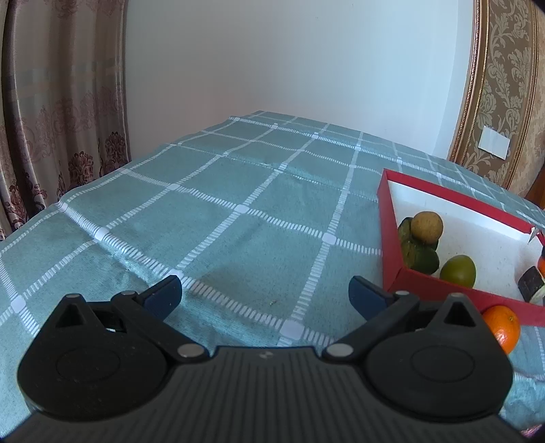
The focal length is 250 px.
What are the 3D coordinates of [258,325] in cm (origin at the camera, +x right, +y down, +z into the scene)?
(-0.4, 6.7, 14.6)

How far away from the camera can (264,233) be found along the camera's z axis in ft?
0.736

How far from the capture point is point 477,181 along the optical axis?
0.458m

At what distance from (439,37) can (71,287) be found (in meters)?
1.086

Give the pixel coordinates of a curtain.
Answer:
(51, 136)

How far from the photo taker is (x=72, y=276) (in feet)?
0.493

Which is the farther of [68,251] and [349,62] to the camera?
[349,62]

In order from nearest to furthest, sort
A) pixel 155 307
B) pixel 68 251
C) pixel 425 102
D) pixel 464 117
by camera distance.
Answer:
pixel 155 307 → pixel 68 251 → pixel 464 117 → pixel 425 102

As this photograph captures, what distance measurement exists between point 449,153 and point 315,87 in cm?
51.8

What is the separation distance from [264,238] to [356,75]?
2.418ft

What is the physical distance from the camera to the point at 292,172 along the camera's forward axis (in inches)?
13.24

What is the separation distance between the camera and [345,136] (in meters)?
0.547

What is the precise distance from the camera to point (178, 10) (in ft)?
2.049

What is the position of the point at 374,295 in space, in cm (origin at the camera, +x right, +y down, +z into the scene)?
(5.0, 3.7, 10.6)

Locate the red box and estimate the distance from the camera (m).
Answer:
(388,239), 0.199 m

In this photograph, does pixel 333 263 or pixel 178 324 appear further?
pixel 333 263

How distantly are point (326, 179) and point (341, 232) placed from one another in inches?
4.42

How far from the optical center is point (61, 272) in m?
0.150

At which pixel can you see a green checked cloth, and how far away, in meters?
[221, 211], 0.246 meters

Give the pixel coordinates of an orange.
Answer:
[502, 327]

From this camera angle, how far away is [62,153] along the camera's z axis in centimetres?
63.2
